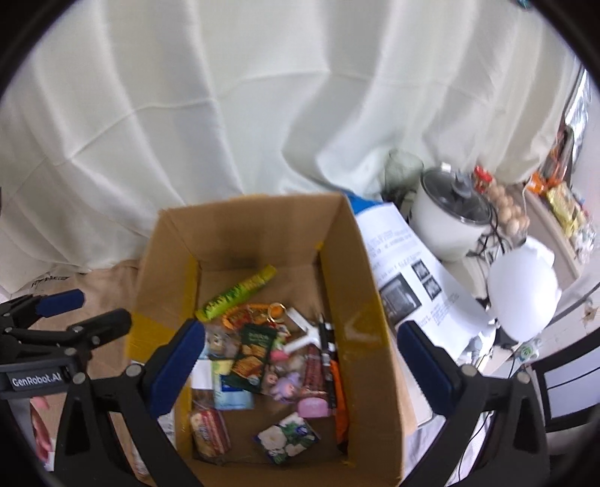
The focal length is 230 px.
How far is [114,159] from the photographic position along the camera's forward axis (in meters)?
0.229

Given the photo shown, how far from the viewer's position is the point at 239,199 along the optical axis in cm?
27.4

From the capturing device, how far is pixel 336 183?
0.431 meters

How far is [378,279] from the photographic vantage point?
318 mm

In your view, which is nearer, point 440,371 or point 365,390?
point 440,371

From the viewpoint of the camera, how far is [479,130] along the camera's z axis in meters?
0.371

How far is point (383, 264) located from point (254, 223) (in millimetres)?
195

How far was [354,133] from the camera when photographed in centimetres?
37.1

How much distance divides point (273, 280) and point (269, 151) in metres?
0.217

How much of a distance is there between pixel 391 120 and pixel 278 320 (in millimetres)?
419

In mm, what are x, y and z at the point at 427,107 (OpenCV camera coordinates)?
(270, -306, 357)

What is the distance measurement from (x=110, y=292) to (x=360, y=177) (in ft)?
1.897

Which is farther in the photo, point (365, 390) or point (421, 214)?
point (421, 214)

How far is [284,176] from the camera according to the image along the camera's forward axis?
1.379ft

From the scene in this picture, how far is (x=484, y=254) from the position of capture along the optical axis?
382mm

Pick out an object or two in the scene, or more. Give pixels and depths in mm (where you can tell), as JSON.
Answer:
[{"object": "white drape", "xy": [225, 94], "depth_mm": 246}, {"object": "yellow-green tube", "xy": [238, 292], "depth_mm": 338}, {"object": "open cardboard box", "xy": [244, 225], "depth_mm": 313}, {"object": "purple toy", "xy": [285, 386], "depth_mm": 270}, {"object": "white jug", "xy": [523, 296]}, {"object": "white rice cooker", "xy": [454, 221], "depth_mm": 320}]

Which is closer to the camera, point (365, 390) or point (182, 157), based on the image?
point (365, 390)

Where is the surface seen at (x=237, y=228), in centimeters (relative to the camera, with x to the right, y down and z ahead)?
(-8.6, -3.4, 31.6)
